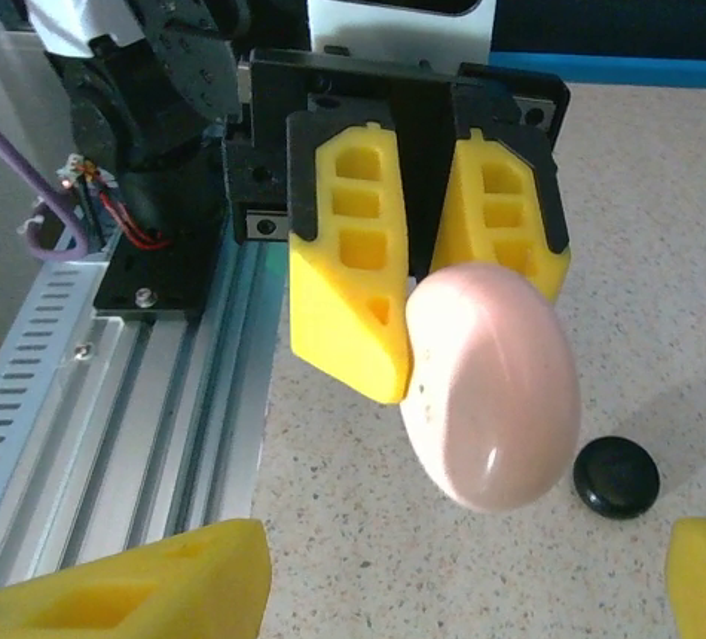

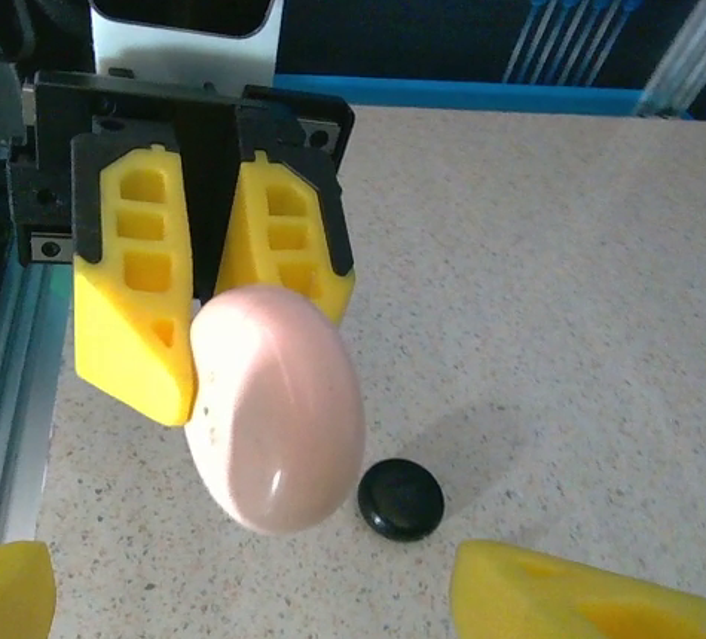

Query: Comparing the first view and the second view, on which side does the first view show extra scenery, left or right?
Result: left
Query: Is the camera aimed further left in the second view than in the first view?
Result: no
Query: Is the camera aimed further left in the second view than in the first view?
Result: no
